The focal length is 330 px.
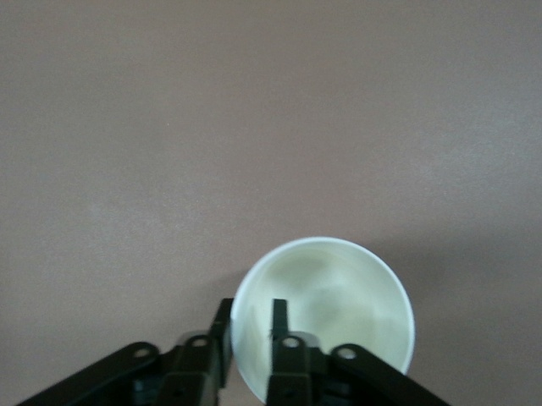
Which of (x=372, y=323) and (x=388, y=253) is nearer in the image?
(x=372, y=323)

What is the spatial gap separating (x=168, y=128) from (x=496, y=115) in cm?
23.4

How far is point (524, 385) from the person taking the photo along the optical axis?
0.208 meters

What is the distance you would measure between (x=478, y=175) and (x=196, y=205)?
0.645 feet

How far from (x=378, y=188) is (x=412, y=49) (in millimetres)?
106

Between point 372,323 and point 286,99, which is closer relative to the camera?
point 372,323

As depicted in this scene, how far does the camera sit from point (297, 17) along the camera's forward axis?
0.800 ft

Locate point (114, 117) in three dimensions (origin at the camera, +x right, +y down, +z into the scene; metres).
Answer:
(-0.118, -0.066, 0.242)

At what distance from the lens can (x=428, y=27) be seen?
238 millimetres

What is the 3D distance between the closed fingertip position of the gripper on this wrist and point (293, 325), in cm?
5.3

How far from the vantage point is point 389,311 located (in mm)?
166

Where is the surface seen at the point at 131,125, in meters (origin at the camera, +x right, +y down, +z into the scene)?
(-0.105, -0.060, 0.240)

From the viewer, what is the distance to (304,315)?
8.22 inches

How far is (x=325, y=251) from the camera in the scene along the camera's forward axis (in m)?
0.188

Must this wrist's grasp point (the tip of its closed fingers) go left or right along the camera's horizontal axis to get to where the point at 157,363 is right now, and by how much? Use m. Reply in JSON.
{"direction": "left", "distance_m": 0.029}

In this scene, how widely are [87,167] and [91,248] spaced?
5.9cm

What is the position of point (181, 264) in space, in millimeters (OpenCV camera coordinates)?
(-64, 40, 227)

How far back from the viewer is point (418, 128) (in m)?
0.230

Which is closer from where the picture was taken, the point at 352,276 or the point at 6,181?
the point at 352,276

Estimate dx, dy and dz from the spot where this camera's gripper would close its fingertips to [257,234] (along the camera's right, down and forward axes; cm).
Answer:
(-0.1, -4.3, 6.3)

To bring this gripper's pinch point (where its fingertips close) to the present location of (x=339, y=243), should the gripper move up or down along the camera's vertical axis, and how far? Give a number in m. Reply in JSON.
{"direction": "up", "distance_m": 0.044}

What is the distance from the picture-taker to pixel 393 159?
0.749 ft

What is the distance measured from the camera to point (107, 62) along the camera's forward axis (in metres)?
0.247

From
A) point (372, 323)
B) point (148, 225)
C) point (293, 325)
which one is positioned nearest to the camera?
point (372, 323)

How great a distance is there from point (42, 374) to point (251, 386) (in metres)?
0.176

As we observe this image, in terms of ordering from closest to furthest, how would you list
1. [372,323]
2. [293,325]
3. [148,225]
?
[372,323], [293,325], [148,225]

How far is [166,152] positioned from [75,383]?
0.556 feet
